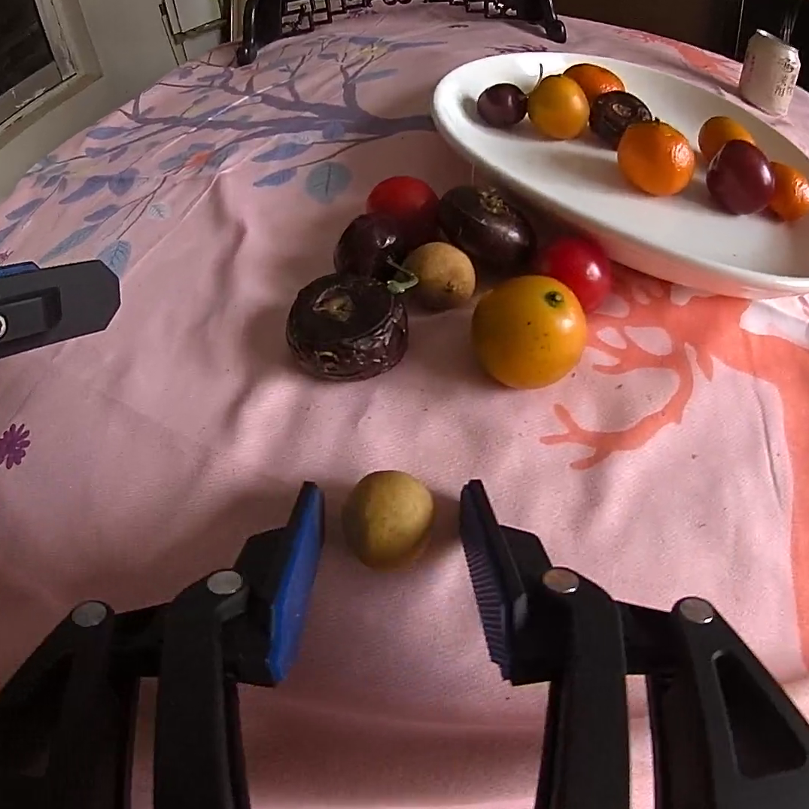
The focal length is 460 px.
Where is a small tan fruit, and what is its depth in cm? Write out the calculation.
Pixel: (389, 509)
Opposite edges: (387, 470), (387, 570)
Apparent size = 570 - 470 = 100 px
Actual size ~ 2.5 cm
Distance = focal length * actual size / apparent size = 460 * 2.5 / 100 = 11.5 cm
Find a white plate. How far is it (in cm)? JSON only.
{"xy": [682, 238], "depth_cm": 17.9}
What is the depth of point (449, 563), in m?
0.118
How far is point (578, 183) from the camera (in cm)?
20.5
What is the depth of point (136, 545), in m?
0.123
